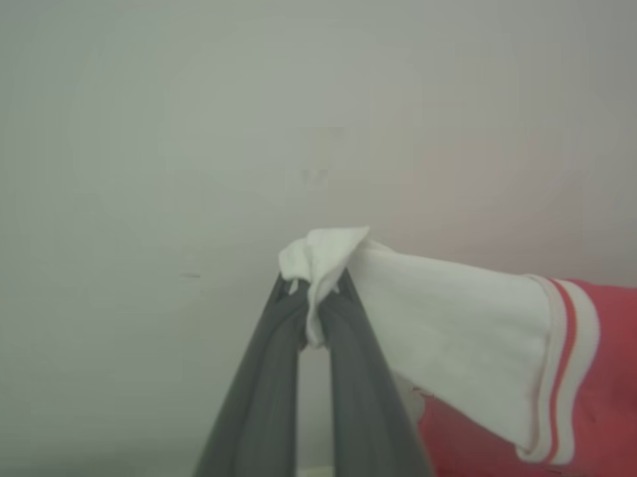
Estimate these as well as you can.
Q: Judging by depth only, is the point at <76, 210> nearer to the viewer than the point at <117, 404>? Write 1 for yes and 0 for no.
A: 1
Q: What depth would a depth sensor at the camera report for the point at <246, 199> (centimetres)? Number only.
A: 28.9
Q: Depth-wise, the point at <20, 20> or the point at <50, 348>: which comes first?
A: point at <20, 20>
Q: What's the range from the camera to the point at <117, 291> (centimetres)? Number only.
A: 32.3
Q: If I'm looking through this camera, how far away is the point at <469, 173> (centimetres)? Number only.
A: 28.6
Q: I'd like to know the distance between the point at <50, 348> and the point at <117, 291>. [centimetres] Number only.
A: 9.5
